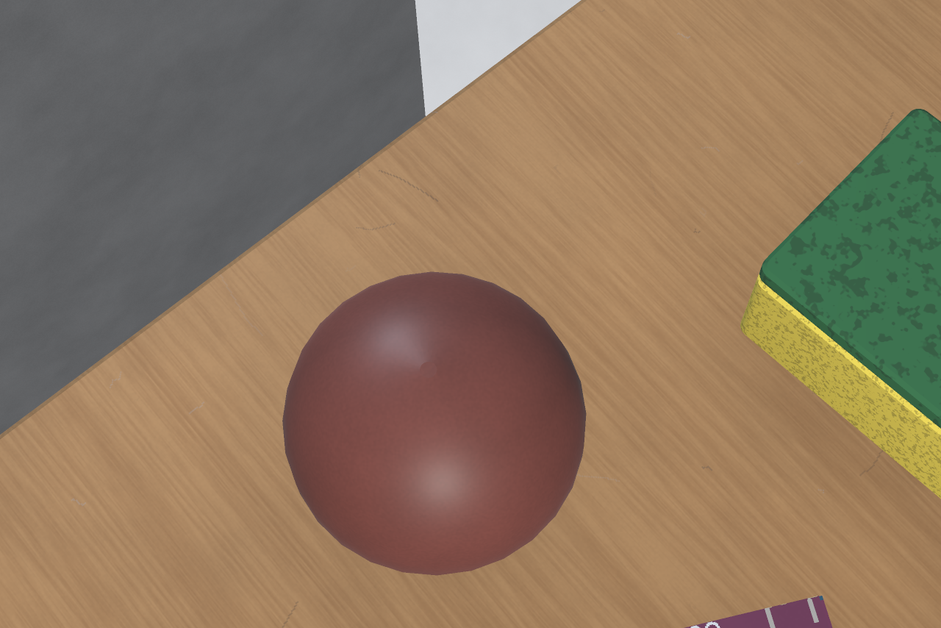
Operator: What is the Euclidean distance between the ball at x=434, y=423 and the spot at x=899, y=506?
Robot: They're about 5.0 inches apart.
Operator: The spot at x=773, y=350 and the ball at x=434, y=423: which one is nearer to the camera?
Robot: The closer one is the ball at x=434, y=423.
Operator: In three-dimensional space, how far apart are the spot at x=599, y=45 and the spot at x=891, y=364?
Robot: About 5.0 inches.
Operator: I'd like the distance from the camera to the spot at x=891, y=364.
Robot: 13.7 inches from the camera.
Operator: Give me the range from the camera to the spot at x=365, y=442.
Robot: Estimated at 12.5 inches.
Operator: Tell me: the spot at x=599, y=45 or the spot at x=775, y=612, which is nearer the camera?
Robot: The closer one is the spot at x=775, y=612.
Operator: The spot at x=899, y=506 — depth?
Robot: Estimated at 14.7 inches.
